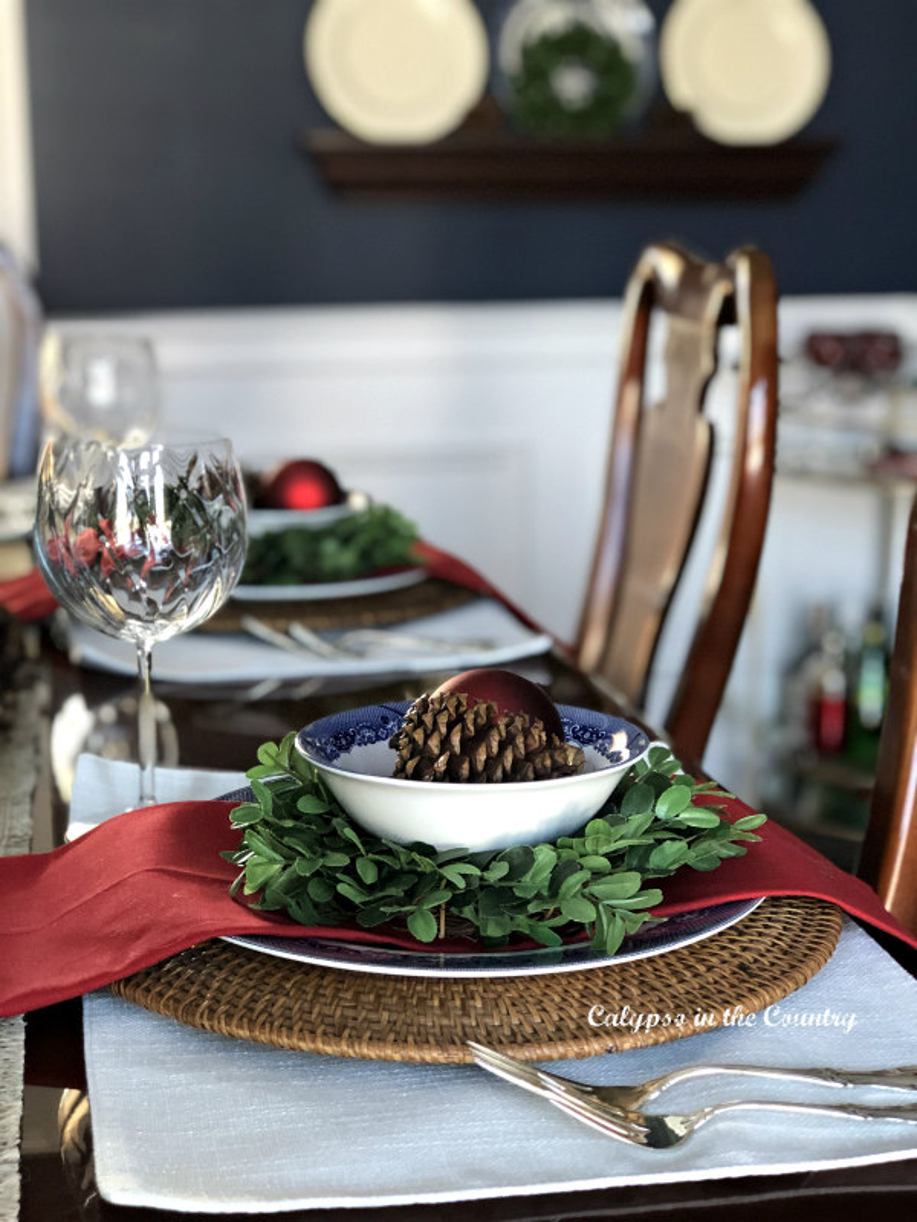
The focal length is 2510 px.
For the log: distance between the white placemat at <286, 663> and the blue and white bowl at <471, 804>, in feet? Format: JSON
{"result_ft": 2.3}
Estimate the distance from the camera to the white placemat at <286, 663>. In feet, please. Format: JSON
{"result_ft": 6.4}
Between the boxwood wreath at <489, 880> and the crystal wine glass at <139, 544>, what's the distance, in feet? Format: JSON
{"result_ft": 1.1}
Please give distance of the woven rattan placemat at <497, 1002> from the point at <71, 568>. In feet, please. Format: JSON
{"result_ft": 1.3}
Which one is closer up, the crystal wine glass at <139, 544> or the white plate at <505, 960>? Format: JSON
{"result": "white plate"}
